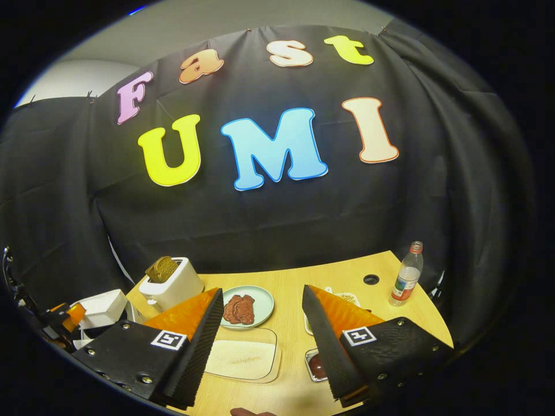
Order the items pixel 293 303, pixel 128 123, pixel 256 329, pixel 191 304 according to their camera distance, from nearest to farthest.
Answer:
1. pixel 191 304
2. pixel 256 329
3. pixel 293 303
4. pixel 128 123

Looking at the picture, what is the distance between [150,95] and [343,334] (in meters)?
1.04

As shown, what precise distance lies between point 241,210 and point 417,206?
72.8 centimetres

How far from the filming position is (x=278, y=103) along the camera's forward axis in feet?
1.93

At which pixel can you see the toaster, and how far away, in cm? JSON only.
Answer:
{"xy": [171, 281], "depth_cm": 42.9}

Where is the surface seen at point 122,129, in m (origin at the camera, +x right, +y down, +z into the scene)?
(-0.735, -0.449, 0.579)

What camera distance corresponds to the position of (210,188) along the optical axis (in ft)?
2.23

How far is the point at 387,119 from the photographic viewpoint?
56.8 centimetres

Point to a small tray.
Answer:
(315, 366)

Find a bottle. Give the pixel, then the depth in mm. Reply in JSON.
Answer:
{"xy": [406, 280], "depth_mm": 334}

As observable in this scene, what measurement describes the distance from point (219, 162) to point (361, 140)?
0.55m

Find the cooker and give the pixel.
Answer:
[102, 309]

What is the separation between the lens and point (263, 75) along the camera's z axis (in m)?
0.56

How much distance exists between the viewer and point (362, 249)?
0.71 meters

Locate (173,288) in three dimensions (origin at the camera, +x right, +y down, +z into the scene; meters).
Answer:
(-0.295, 0.265, 0.429)

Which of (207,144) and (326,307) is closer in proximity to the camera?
(326,307)

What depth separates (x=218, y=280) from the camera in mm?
657

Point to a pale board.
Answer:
(242, 358)

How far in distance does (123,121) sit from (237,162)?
672 millimetres

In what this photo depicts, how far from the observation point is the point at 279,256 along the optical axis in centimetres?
74.3

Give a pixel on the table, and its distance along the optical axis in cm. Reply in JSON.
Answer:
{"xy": [287, 289], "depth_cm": 56.2}

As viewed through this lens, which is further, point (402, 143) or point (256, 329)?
point (402, 143)

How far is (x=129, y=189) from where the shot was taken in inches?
26.31
